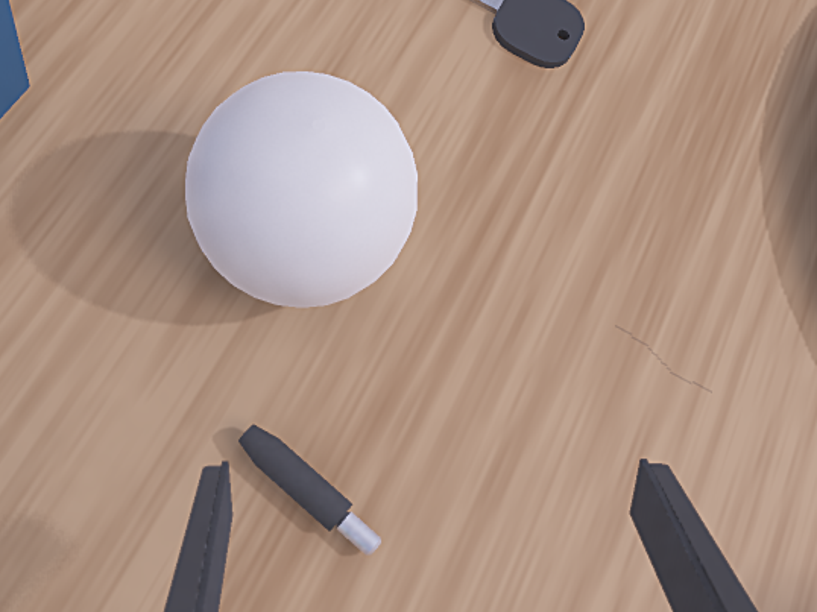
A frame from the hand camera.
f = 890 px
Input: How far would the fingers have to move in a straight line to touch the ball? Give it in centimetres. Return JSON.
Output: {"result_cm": 8.0}
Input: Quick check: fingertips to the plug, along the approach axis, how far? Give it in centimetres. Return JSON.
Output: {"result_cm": 6.0}
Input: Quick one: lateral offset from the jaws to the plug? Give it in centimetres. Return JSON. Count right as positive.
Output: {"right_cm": -2.1}
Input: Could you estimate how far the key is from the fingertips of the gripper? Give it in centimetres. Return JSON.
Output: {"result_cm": 19.8}
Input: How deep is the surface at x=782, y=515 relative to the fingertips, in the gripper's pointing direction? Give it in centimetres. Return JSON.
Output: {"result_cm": 7.8}
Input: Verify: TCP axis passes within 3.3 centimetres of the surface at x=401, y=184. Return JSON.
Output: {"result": true}
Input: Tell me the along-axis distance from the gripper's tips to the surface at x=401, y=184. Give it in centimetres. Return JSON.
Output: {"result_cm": 8.6}
